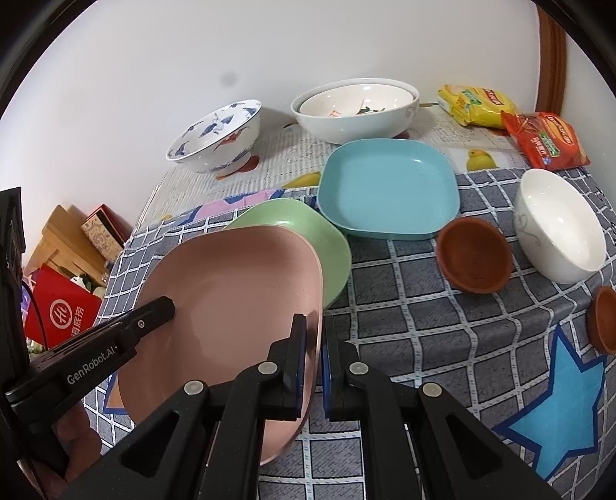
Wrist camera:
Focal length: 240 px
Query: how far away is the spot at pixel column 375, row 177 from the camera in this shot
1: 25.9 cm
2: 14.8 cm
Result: 1
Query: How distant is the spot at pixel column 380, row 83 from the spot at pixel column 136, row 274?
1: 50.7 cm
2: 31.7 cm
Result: 1
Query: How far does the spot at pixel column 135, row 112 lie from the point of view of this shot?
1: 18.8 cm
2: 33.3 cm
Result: 2
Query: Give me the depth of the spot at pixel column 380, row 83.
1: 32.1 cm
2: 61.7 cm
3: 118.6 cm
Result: 1
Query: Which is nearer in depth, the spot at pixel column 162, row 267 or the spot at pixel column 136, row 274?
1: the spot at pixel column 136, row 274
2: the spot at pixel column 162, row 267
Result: 2
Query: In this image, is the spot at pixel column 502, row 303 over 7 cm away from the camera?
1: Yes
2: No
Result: 1
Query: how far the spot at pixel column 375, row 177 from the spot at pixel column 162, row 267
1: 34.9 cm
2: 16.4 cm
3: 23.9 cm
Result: 3
